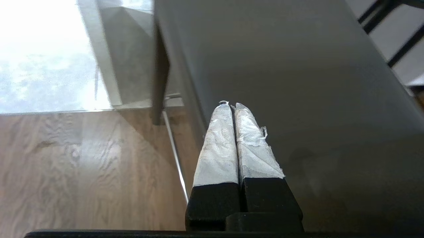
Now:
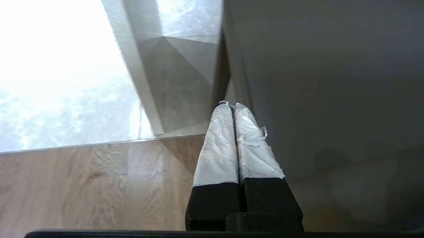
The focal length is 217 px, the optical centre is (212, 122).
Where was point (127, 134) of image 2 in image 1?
[81, 103]
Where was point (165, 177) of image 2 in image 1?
[122, 146]
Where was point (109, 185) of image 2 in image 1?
[60, 154]
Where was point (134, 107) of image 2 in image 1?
[89, 77]
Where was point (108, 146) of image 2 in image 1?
[59, 115]
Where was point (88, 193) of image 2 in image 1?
[35, 163]
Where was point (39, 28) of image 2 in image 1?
out of view
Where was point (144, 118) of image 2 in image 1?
[101, 88]
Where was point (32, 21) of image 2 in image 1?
out of view
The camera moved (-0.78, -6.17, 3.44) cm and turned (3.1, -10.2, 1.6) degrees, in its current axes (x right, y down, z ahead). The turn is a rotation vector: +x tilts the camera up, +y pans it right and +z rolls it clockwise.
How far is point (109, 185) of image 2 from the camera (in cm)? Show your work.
In image 1: (60, 154)
Lens distortion: small
Corrected for the turn = (60, 154) rotated by (-3.1, 10.2, -1.6) degrees = (112, 166)
Parallax in y = 166 − 185 = -19 px
Pixels from centre = 166 − 122 = 44 px
Depth = (focal length × move down − pixels from centre × move ahead) ÷ parallax = (217 × (-6.17) − 44 × 3.44) ÷ (-19) = (-1338.89 − 151.36) ÷ (-19) = -1490.25 ÷ (-19) = 78.4 cm
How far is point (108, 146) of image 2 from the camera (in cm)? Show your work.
In image 1: (59, 115)
Lens distortion: small
Corrected for the turn = (59, 115) rotated by (-3.1, 10.2, -1.6) degrees = (111, 130)
Parallax in y = 130 − 146 = -16 px
Pixels from centre = 130 − 122 = 8 px
Depth = (focal length × move down − pixels from centre × move ahead) ÷ parallax = (217 × (-6.17) − 8 × 3.44) ÷ (-16) = (-1338.89 − 27.52) ÷ (-16) = -1366.41 ÷ (-16) = 85.4 cm
